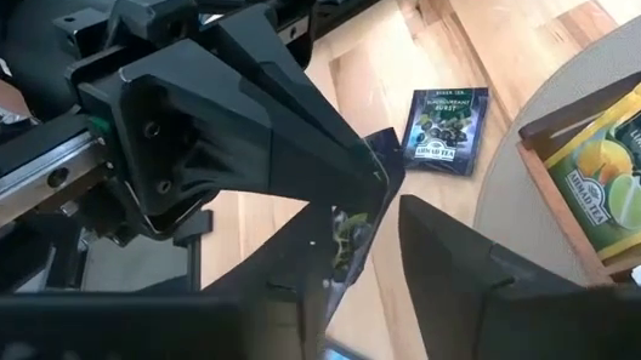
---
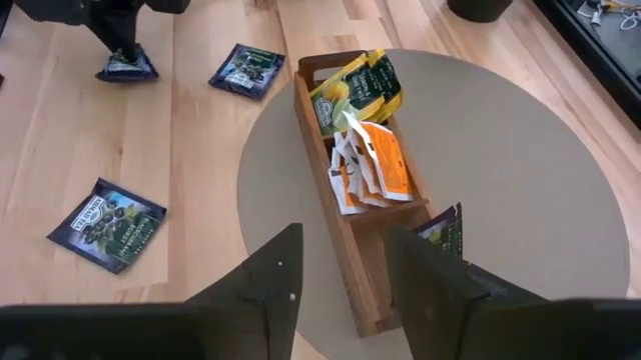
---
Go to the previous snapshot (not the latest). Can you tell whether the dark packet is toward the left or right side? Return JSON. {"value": "right"}
